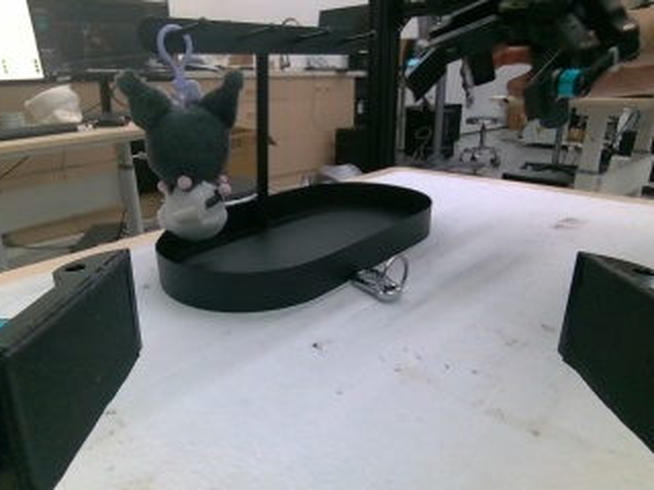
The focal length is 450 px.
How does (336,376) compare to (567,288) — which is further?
(567,288)

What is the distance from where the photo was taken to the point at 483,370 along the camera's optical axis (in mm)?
243

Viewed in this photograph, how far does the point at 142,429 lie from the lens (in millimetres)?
198

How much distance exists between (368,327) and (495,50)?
233 mm

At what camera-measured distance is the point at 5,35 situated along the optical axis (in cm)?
137.1

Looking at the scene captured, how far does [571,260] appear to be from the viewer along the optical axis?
1.279ft

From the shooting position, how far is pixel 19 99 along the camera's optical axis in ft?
6.48

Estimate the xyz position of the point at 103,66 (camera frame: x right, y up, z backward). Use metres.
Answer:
(-0.882, 0.704, -1.692)

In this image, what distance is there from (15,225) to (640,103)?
2377 mm

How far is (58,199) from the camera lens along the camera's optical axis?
1695mm

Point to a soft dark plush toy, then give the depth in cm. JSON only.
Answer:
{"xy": [189, 154], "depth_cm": 32.4}

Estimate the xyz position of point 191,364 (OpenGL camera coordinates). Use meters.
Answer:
(-0.076, -0.067, -0.244)

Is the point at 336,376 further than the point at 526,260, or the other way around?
the point at 526,260

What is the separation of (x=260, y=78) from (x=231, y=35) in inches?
2.14

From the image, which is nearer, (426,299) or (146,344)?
(146,344)

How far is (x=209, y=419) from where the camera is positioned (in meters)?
0.20

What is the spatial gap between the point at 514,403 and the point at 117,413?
191 mm

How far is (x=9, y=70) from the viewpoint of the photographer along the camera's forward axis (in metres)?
1.40
